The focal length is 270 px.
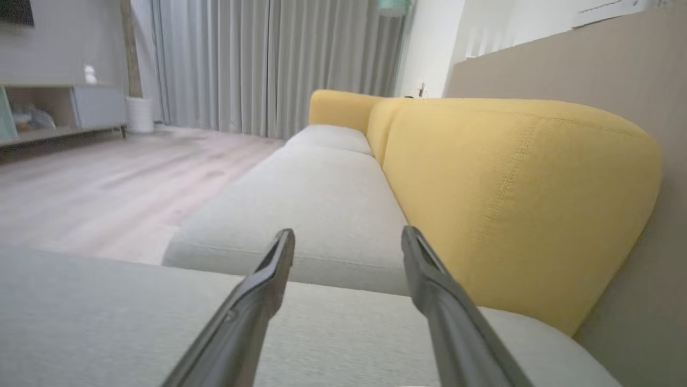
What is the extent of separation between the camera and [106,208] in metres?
1.285

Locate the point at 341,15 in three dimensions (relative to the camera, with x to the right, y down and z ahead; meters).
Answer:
(-0.034, -2.327, 3.037)

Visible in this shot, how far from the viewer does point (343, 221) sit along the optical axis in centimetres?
63.6

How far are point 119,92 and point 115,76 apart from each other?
1.709ft

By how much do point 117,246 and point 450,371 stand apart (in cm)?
134.1

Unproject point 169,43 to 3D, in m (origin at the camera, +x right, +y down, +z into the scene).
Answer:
(-2.111, -2.075, 3.113)

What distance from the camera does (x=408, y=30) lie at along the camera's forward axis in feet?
9.166

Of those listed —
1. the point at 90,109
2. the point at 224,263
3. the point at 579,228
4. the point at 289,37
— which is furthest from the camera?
the point at 289,37

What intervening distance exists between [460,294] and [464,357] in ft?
0.062

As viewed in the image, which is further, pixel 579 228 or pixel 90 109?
pixel 90 109

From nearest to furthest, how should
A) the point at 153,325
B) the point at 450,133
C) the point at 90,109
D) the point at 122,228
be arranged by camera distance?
the point at 153,325
the point at 450,133
the point at 122,228
the point at 90,109

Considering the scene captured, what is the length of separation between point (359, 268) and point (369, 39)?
11.224 feet

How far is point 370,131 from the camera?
7.179 feet

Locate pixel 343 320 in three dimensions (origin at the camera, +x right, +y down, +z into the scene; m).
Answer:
(0.000, 0.133, 0.336)

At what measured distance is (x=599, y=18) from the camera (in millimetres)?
603

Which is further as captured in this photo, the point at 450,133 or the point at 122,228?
the point at 122,228

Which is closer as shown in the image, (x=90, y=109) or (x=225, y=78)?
(x=90, y=109)

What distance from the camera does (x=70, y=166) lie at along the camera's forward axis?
171.7 cm

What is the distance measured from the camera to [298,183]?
0.821 m

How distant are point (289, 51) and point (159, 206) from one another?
2.670 m

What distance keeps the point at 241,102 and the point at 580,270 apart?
375.2 cm

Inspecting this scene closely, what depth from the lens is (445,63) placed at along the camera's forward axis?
1.599 m

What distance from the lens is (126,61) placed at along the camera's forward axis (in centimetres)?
267.9
